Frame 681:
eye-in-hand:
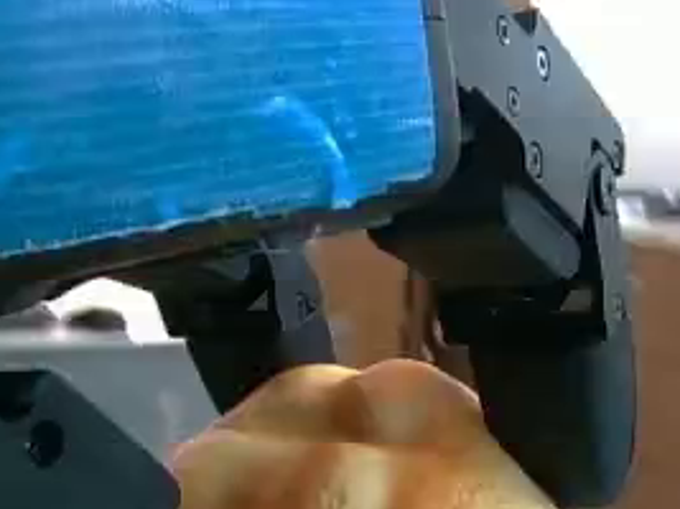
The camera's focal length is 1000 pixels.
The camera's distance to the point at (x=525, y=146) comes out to 5.0 in.
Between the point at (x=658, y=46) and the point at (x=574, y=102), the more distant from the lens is the point at (x=658, y=46).
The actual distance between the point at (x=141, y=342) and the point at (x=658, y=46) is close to 88.0 in.
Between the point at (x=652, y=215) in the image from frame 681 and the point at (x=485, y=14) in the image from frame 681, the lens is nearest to the point at (x=485, y=14) in the image from frame 681.
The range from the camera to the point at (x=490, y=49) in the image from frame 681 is 4.8 in.
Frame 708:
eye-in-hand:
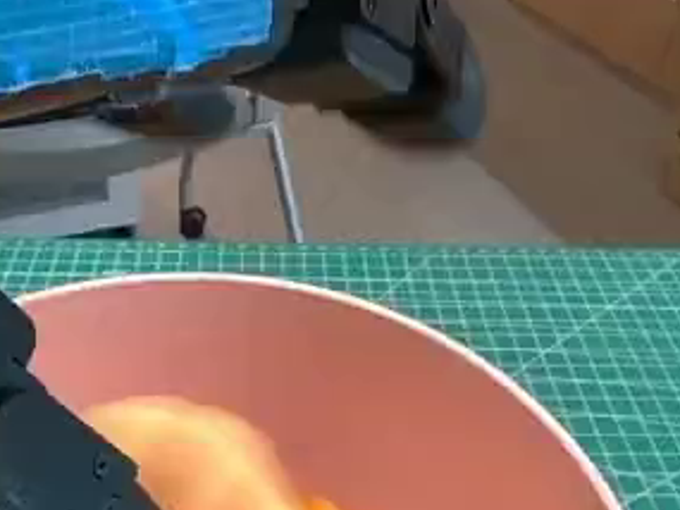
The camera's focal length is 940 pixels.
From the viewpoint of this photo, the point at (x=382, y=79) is 5.5 in away.
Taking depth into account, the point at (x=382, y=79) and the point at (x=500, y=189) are 70.6 in apart.
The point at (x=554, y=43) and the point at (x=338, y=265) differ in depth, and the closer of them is the point at (x=338, y=265).
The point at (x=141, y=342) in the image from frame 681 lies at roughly 37.8 in from the camera.
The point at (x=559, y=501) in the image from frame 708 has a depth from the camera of 9.0 in.
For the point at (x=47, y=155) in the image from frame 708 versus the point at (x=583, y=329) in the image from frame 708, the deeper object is the point at (x=47, y=155) in the image from frame 708.
